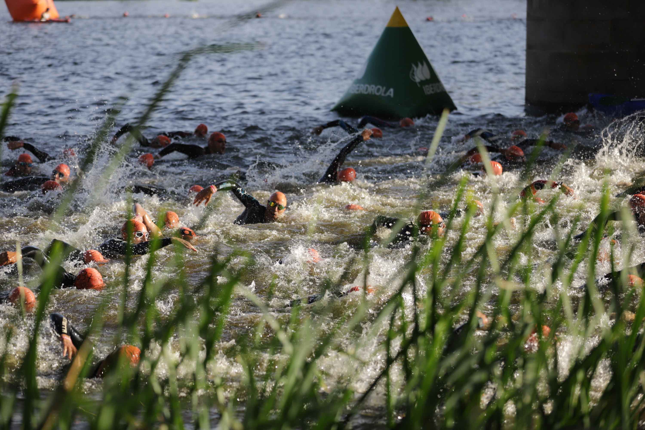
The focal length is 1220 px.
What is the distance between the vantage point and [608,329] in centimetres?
358

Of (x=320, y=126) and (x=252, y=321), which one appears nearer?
(x=252, y=321)

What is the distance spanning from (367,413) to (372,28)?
7214cm

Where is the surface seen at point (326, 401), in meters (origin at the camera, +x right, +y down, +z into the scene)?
(0.01, 0.50, 3.25)

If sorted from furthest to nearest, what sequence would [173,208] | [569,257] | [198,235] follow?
[173,208] > [198,235] > [569,257]

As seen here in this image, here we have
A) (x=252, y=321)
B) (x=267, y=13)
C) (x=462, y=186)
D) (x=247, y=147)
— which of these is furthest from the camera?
(x=247, y=147)

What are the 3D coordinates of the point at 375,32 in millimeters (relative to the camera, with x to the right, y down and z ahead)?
(3096, -10643, 71500)

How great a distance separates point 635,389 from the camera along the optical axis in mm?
3799

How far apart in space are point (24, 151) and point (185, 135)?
3.94m

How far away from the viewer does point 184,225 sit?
13.7 metres

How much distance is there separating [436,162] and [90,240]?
26.6ft

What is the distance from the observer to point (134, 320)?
2.78 m

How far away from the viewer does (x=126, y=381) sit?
3219mm

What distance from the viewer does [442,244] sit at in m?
3.23

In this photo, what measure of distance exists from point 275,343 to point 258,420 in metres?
0.62

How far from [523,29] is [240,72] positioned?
102ft

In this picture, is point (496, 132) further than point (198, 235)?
Yes

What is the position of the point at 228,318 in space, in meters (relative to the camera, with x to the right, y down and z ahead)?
(-0.66, 0.73, 8.63)

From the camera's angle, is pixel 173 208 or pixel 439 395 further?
pixel 173 208

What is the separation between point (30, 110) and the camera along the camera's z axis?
28.7 m

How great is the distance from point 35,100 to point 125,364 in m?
28.3

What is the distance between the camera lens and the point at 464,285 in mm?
9437

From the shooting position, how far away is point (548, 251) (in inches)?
447
